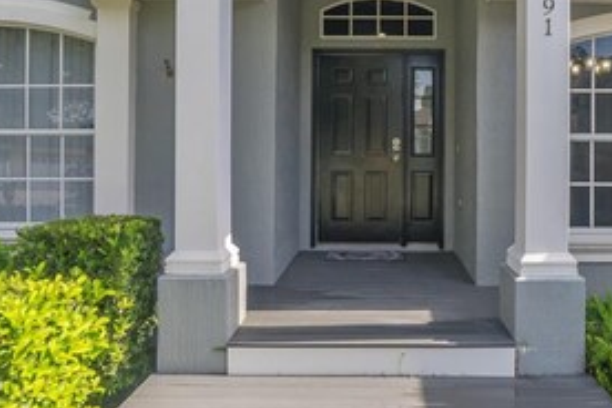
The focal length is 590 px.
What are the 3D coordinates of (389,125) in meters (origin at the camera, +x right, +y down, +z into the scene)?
(0.95, -0.89, 6.34)

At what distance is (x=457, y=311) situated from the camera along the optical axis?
4.25 m

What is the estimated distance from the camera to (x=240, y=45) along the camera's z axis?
5.10 metres

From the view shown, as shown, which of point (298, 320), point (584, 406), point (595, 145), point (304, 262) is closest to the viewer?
point (584, 406)

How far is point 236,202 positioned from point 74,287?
193 centimetres

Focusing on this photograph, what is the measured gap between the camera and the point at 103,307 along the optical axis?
3.69 metres

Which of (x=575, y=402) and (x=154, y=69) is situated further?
(x=154, y=69)

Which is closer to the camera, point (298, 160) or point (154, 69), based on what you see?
point (154, 69)

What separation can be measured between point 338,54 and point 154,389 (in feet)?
13.1

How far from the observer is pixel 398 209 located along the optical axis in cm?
646

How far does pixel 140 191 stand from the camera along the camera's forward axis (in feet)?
17.5

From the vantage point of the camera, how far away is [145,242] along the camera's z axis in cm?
411

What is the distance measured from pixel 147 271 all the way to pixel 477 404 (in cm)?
228

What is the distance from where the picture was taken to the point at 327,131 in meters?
6.45

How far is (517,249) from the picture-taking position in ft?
12.3

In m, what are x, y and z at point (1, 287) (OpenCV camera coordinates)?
(-1.50, 0.39, 3.26)

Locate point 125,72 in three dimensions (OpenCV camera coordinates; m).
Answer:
(-1.47, -1.14, 5.11)

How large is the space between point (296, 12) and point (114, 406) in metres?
3.92

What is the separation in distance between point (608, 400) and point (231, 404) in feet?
6.90

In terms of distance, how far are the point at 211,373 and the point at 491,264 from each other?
2489mm

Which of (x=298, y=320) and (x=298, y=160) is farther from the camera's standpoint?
(x=298, y=160)

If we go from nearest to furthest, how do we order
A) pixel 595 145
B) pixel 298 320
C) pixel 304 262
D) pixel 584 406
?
pixel 584 406 < pixel 298 320 < pixel 595 145 < pixel 304 262

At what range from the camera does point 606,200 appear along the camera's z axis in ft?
16.3
